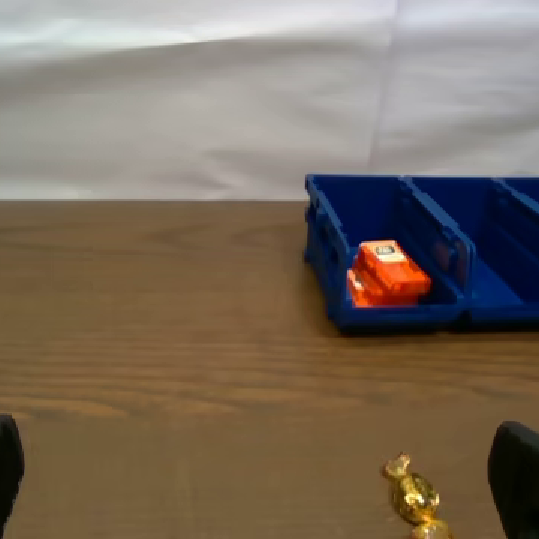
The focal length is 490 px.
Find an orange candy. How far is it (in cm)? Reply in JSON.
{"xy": [387, 282], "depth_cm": 38.8}
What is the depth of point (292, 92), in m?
0.55
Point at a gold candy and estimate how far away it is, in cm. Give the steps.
Pixel: (413, 496)
Opposite edges: (397, 513), (434, 491)
Span in pixels = sqrt((434 - 397)^2 + (513 - 491)^2) = 43 px
True span ≈ 2.4 cm
Distance from the camera = focal length * true span / span in pixels = 490 * 2.4 / 43 = 27.3 cm
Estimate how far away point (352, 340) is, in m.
0.39
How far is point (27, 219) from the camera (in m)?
0.55
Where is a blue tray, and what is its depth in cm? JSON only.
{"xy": [536, 249], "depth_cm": 42.3}
